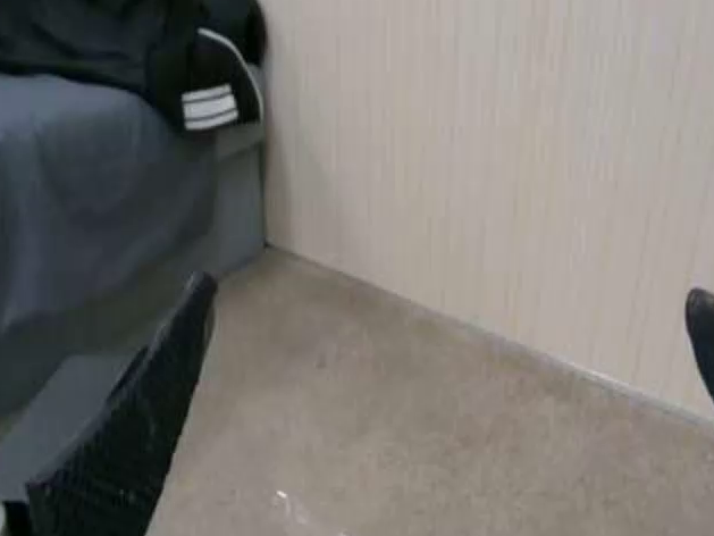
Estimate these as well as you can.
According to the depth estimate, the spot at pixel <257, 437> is 73.0 cm from the camera.
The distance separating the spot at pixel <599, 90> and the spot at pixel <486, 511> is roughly 42.5 cm.
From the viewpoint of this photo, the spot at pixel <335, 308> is 97.1 cm away.
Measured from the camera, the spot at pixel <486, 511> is 61.6 cm away.
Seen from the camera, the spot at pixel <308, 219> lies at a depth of 107.4 cm.
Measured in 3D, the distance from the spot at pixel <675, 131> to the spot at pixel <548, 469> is 35.2 cm.
